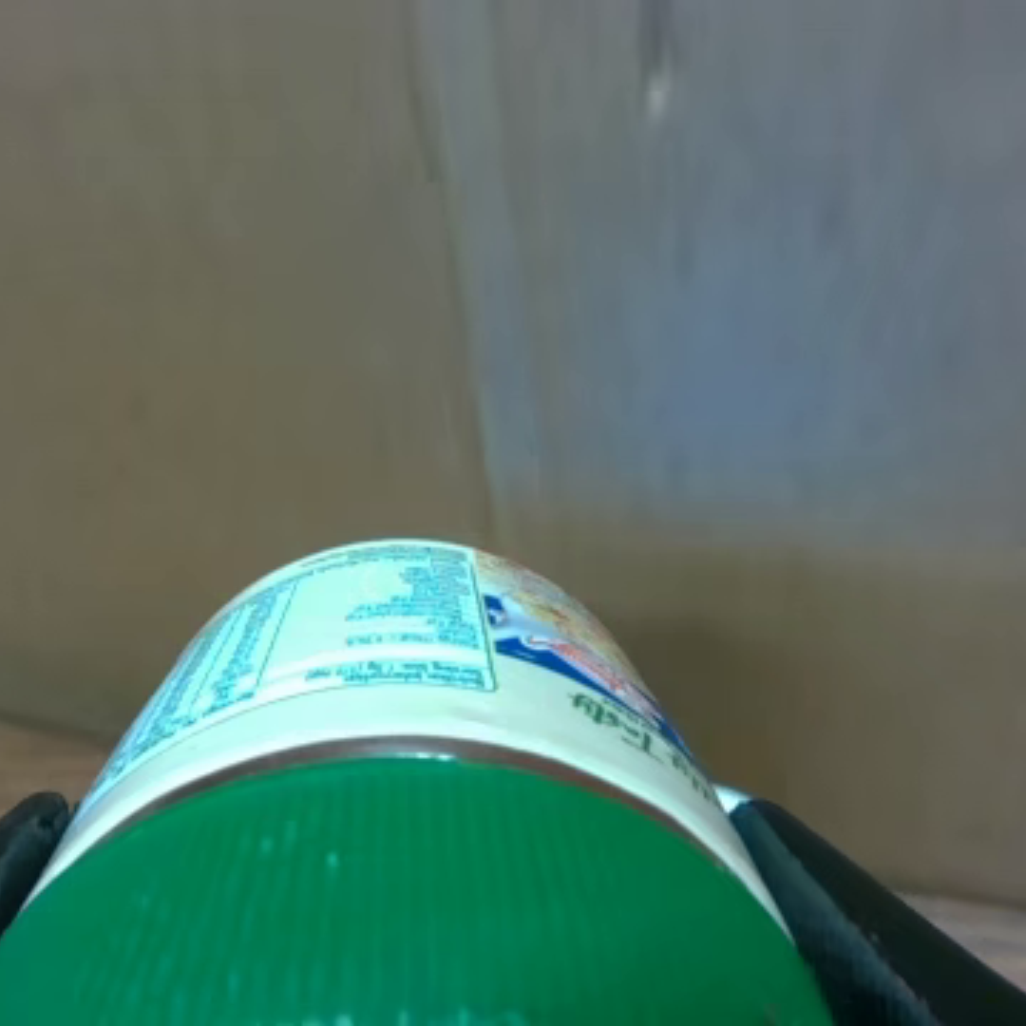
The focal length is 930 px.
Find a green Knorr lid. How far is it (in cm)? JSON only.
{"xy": [354, 893], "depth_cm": 6.1}
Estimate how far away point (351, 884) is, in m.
0.061
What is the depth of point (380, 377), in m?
0.222
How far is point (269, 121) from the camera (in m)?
0.193
